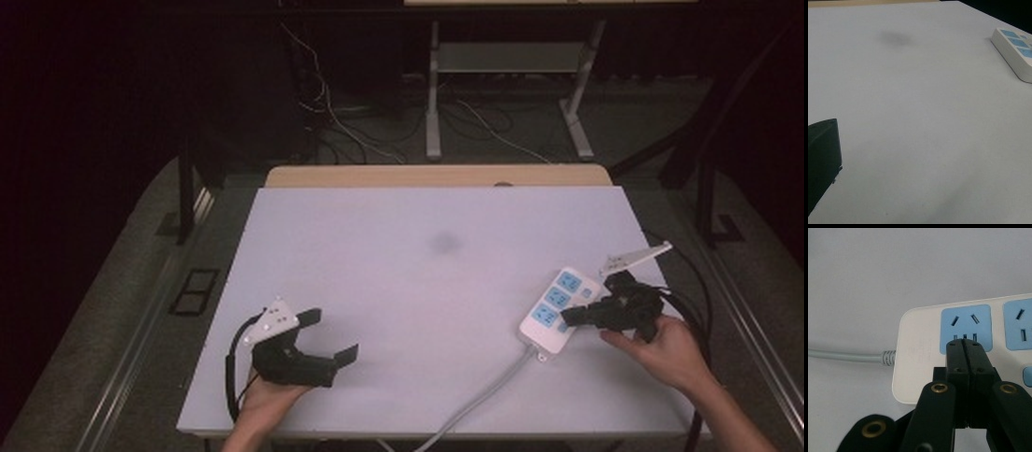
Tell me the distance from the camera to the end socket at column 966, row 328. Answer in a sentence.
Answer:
Relative to the camera, the end socket at column 966, row 328 sits at a depth of 132 mm.
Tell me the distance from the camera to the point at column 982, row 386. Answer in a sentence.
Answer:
Relative to the camera, the point at column 982, row 386 sits at a depth of 73 mm.
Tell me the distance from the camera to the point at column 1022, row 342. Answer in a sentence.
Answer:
Relative to the camera, the point at column 1022, row 342 sits at a depth of 114 mm.
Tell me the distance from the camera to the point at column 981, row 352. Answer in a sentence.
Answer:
Relative to the camera, the point at column 981, row 352 sits at a depth of 88 mm.
